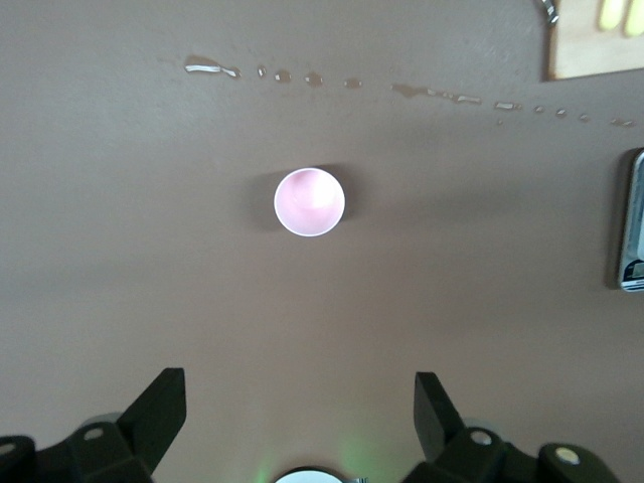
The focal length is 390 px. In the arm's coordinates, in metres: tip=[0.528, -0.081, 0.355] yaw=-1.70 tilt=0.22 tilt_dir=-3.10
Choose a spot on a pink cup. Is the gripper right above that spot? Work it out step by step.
Pink cup: pixel (309, 196)
Going straight down, the gripper lands at: (306, 212)
Error right in the picture ~ 0.005 m
Error up in the picture ~ 0.018 m
Picture right, in the arm's axes = (cos(yaw), sin(yaw)) = (cos(-1.70), sin(-1.70)) = (-0.129, -0.992)
Picture up, in the arm's axes = (-sin(yaw), cos(yaw)) = (0.992, -0.129)
Move = error right * picture right + error up * picture up = 0.005 * (-0.129, -0.992) + 0.018 * (0.992, -0.129) = (0.017, -0.007) m
New position = tip + move = (0.528, -0.081) + (0.017, -0.007) = (0.545, -0.088) m
Distance to move = sqrt(0.017**2 + (-0.007)**2) = 0.018 m
Lined up (within 0.02 m)? 0.018 < 0.02, so yes
